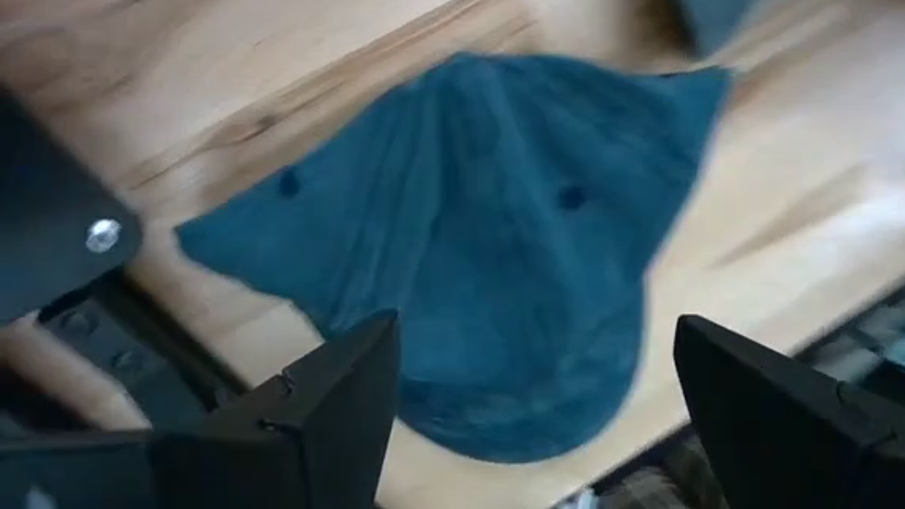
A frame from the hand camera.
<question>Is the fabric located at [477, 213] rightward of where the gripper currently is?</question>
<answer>No.</answer>
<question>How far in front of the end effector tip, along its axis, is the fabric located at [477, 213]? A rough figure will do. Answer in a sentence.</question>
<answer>Along the gripper's pointing direction, the fabric located at [477, 213] lies ahead of the fingertips by 4 inches.</answer>
